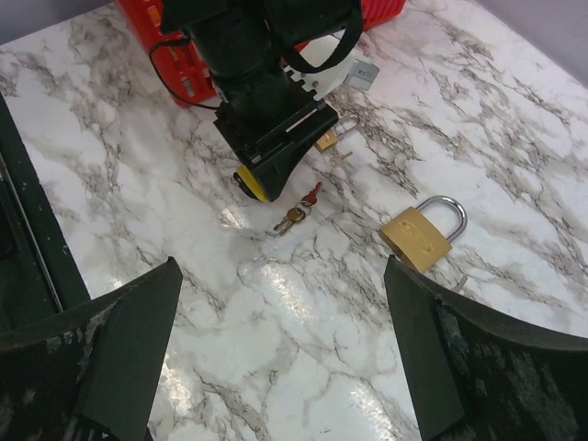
(1) depth of point (249, 383)
(a) 17.9 centimetres
(b) 35.4 centimetres
Solution: (b) 35.4 centimetres
(2) What's the camera depth reading for point (85, 89)?
(a) 50.8 centimetres
(b) 100.9 centimetres
Solution: (a) 50.8 centimetres
(3) Seen from the camera, which is farther off, point (5, 209) or point (345, 339)?
(a) point (5, 209)
(b) point (345, 339)
Solution: (a) point (5, 209)
